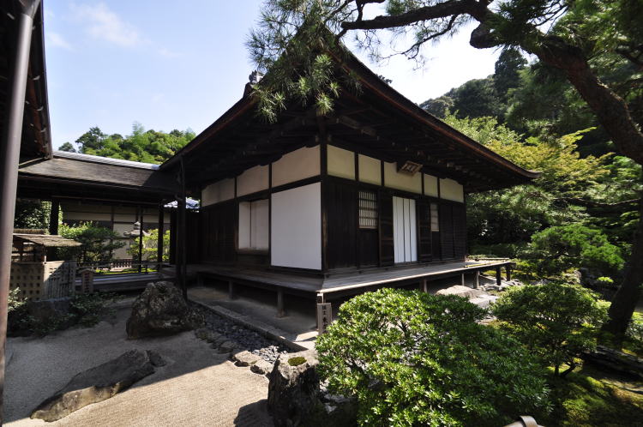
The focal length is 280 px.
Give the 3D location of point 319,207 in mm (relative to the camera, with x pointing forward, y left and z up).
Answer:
(5770, 45, 116)

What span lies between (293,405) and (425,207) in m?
7.31

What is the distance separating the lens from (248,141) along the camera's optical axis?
6531 mm

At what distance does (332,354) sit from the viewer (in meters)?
2.47

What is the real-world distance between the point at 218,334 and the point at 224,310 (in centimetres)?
121

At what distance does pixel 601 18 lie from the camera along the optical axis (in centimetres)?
300

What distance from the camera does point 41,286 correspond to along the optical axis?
205 inches

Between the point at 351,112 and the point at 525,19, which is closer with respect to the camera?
the point at 525,19

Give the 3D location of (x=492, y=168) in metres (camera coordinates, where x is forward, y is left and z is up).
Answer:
(8.69, -5.38, 1.42)

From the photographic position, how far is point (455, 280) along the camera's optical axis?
883cm

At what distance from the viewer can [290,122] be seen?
5199 millimetres

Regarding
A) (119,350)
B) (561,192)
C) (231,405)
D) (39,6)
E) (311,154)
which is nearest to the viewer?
(39,6)

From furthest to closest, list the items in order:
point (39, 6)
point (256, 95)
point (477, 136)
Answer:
1. point (477, 136)
2. point (256, 95)
3. point (39, 6)

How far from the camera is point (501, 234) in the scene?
1650 centimetres

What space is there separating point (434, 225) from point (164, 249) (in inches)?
568

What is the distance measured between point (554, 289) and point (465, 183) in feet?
25.6

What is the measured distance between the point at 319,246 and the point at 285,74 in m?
3.37

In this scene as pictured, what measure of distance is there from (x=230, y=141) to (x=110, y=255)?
25.3 feet

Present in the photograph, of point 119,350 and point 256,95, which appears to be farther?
point 119,350

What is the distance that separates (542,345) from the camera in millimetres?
3213

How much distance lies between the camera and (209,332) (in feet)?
16.0

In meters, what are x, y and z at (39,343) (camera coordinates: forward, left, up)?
(4.50, 4.60, -2.12)

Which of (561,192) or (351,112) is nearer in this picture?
(351,112)
